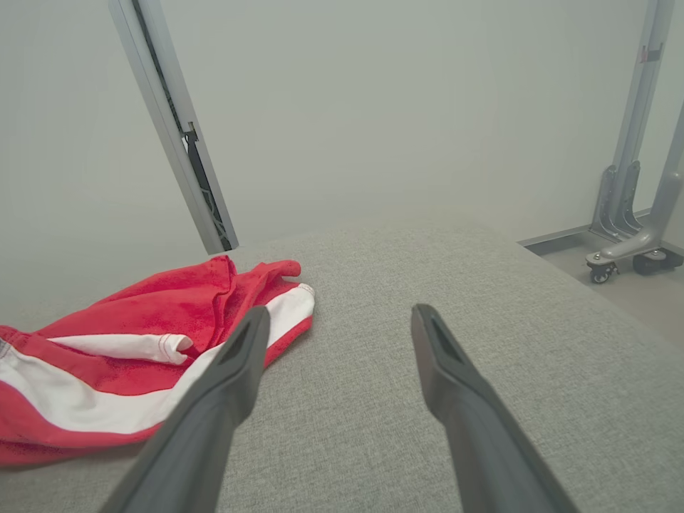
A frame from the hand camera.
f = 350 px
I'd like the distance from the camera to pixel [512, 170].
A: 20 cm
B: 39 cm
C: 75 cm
C
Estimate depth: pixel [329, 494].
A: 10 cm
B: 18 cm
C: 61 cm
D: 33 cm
B
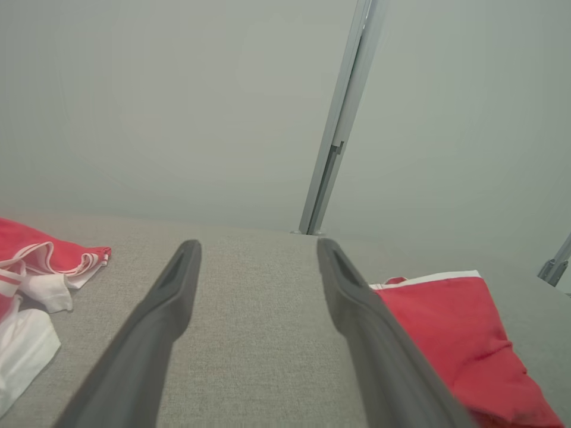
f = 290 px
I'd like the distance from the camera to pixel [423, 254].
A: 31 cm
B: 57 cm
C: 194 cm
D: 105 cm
B
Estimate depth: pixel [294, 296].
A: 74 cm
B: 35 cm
B
